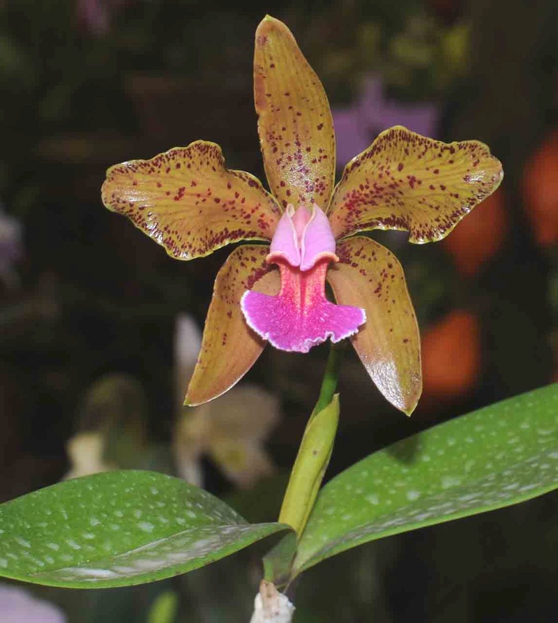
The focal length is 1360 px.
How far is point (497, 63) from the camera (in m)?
0.668
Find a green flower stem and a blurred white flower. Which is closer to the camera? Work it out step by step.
Green flower stem: pixel (314, 450), depth ≈ 27.7 cm
Blurred white flower: pixel (220, 422), depth ≈ 48.8 cm
Compare the depths: 27.7 < 48.8
Closer: green flower stem
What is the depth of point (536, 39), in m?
0.659
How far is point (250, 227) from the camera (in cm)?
29.7
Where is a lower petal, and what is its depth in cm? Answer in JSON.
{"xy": [384, 318], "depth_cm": 29.1}
